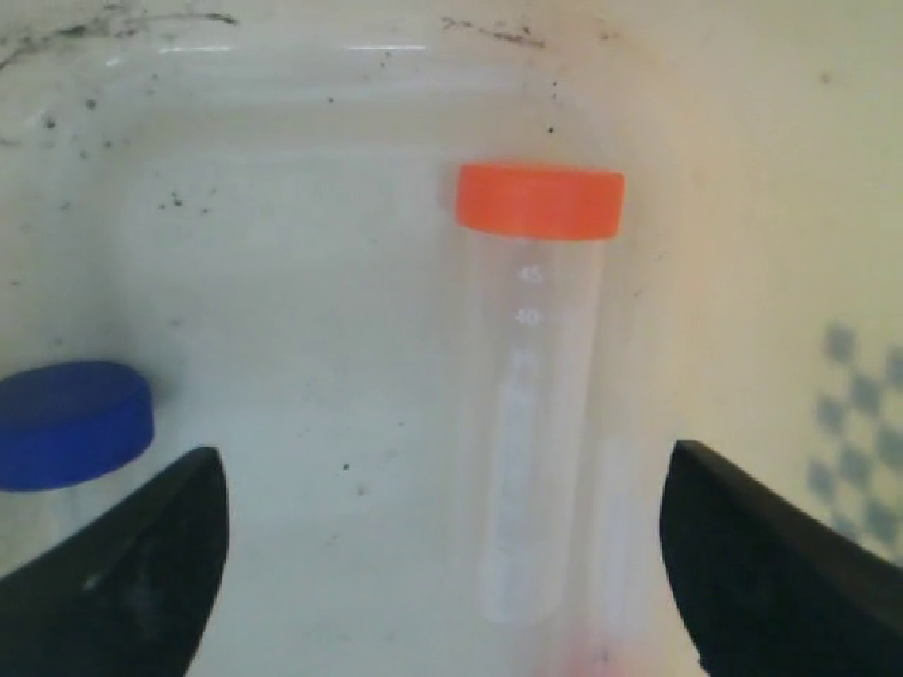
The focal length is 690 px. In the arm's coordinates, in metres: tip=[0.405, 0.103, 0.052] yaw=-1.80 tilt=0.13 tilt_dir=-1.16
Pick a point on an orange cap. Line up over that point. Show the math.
Orange cap: at (505, 198)
Spot straight below the gripper: (422, 382)
Error right in the picture ≈ 0.017 m
Error up in the picture ≈ 0.047 m
Picture right, in the arm's axes = (cos(yaw), sin(yaw)) = (cos(-1.80), sin(-1.80)) = (-0.227, -0.974)
Picture up, in the arm's axes = (-sin(yaw), cos(yaw)) = (0.974, -0.227)
Move = error right × picture right + error up × picture up = 0.017 × (-0.227, -0.974) + 0.047 × (0.974, -0.227) = (0.042, -0.027) m
Goal = tip + move = (0.405, 0.103) + (0.042, -0.027) = (0.447, 0.076) m
Length of the move = √(0.042² + (-0.027)²) = 0.050 m
Lined up before moving (within 0.02 m)? 0.050 ≥ 0.02, so no
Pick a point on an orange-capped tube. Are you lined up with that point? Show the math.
Orange-capped tube: at (538, 222)
Spot straight below the gripper: (422, 382)
Error right in the picture ≈ 0.023 m
Error up in the picture ≈ 0.041 m
Picture right, in the arm's axes = (cos(yaw), sin(yaw)) = (cos(-1.80), sin(-1.80)) = (-0.227, -0.974)
Picture up, in the arm's axes = (-sin(yaw), cos(yaw)) = (0.974, -0.227)
Move = error right × picture right + error up × picture up = 0.023 × (-0.227, -0.974) + 0.041 × (0.974, -0.227) = (0.035, -0.032) m
Goal = tip + move = (0.405, 0.103) + (0.035, -0.032) = (0.440, 0.071) m
Length of the move = √(0.035² + (-0.032)²) = 0.047 m
Lined up (within 0.02 m)? 0.047 ≥ 0.02, so no
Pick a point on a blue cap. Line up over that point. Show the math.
Blue cap: at (76, 419)
Spot straight below the gripper: (422, 382)
Error right in the picture ≈ -0.068 m
Error up in the picture ≈ 0.005 m, after correcting for the viewing angle (in raw pixels, the point is below the landing spot)
Picture right, in the arm's axes = (cos(yaw), sin(yaw)) = (cos(-1.80), sin(-1.80)) = (-0.227, -0.974)
Picture up, in the arm's axes = (-sin(yaw), cos(yaw)) = (0.974, -0.227)
Move = error right × picture right + error up × picture up = -0.068 × (-0.227, -0.974) + 0.005 × (0.974, -0.227) = (0.020, 0.065) m
Goal = tip + move = (0.405, 0.103) + (0.020, 0.065) = (0.425, 0.168) m
Length of the move = √(0.020² + 0.065²) = 0.068 m
Lined up before moving (within 0.02 m)? 0.068 ≥ 0.02, so no
